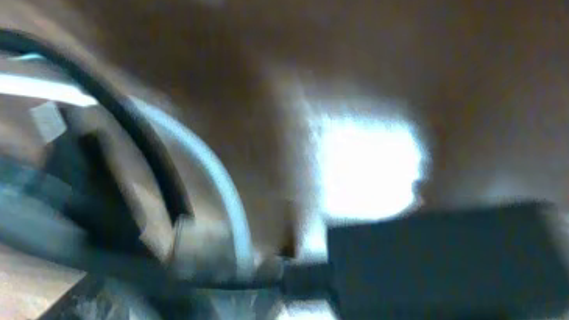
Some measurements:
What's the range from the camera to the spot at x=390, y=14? Roughly 7.0cm.
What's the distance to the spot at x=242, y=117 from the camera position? The camera is 8.7cm from the spot at x=242, y=117.
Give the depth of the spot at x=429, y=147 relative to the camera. Close to 8.1cm.
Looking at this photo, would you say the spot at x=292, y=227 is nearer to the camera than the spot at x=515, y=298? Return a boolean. false
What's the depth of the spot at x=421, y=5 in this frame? Close to 6.9cm.
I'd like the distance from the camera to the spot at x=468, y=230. Somewhere near 7.1cm.
